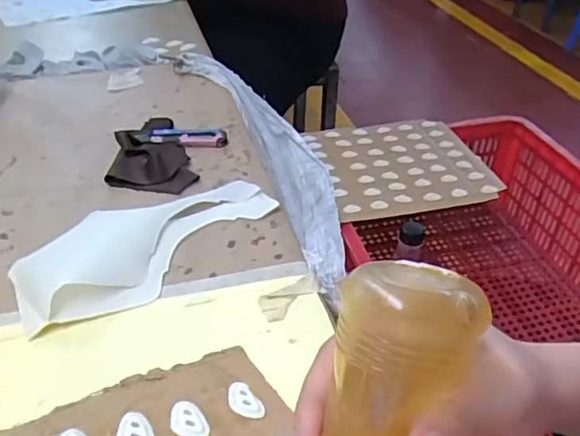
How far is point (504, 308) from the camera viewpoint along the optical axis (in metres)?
0.91

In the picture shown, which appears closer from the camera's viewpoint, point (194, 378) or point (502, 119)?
point (194, 378)

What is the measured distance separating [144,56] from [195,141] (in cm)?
22.7

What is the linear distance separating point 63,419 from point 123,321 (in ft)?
0.29

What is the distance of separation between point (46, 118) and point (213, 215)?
0.23m

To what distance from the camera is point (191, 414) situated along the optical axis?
0.995ft

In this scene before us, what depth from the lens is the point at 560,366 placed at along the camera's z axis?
0.858 feet

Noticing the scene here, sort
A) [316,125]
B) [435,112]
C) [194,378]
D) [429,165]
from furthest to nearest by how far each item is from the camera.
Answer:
[435,112] > [316,125] > [429,165] > [194,378]

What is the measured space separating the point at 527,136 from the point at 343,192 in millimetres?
371

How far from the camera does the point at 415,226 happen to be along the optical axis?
2.369 feet

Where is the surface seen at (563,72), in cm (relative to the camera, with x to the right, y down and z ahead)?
(117.5, -62.6, 255.0)

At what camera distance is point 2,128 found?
0.56 m

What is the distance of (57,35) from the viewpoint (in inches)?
34.12

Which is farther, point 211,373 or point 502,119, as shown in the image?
point 502,119

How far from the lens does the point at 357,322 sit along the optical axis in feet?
0.64

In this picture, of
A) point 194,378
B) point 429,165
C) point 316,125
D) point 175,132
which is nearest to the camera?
point 194,378

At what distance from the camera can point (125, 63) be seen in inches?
27.23

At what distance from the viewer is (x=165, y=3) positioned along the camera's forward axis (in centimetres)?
98.1

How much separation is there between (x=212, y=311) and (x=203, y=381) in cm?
6.1

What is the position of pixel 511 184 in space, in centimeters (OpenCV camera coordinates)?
(39.2, -5.8, 105.2)

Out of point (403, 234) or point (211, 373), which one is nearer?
point (211, 373)

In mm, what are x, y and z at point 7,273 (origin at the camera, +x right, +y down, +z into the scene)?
(-192, 38, 404)

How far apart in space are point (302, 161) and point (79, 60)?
281 millimetres
